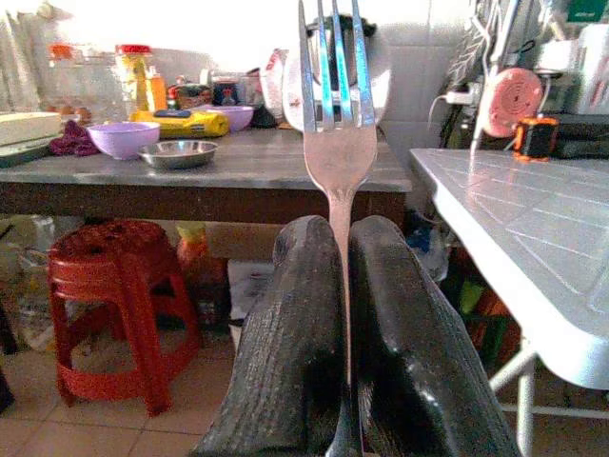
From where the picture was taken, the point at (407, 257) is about 0.074m away.
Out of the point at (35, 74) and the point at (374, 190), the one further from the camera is the point at (35, 74).
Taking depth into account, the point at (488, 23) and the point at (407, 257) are 1.035m apart.
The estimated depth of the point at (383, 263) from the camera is 0.073m.
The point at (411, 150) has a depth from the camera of 0.919m.
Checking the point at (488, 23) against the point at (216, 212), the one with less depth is the point at (216, 212).
